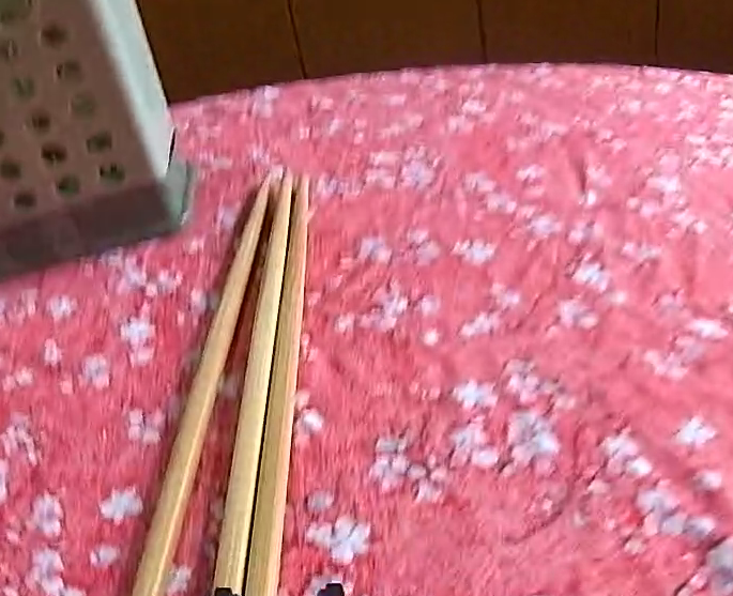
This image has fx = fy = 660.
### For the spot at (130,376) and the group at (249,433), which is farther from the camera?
the spot at (130,376)

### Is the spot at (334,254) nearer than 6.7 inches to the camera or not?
no

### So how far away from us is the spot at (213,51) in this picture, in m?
about 1.272 meters

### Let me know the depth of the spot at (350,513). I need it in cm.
about 14.3 centimeters

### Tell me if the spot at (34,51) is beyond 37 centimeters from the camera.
no

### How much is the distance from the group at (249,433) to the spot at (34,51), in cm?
about 14.4 centimeters

